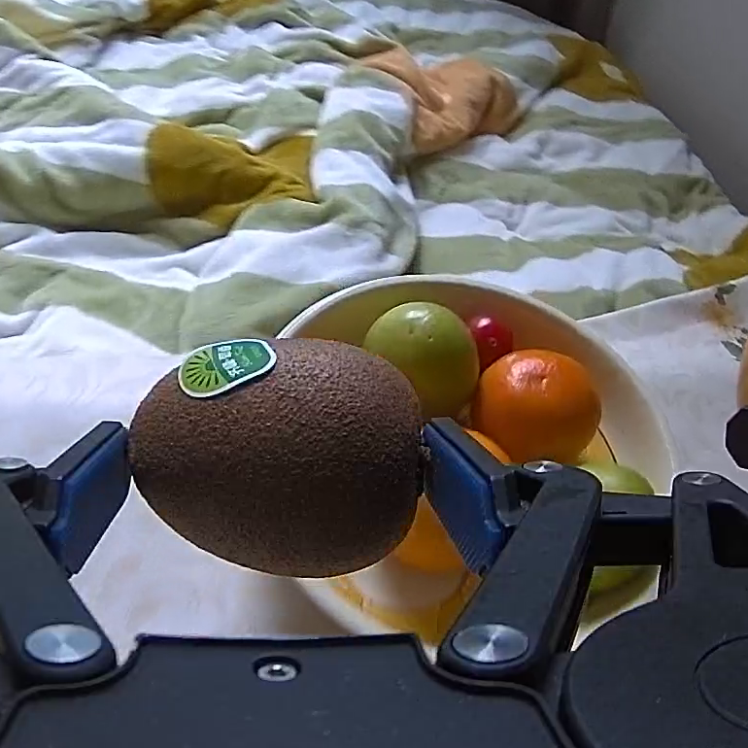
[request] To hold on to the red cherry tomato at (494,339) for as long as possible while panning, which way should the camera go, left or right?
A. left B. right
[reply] B
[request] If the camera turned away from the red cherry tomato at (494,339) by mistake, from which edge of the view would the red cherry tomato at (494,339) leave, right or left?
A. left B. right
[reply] B
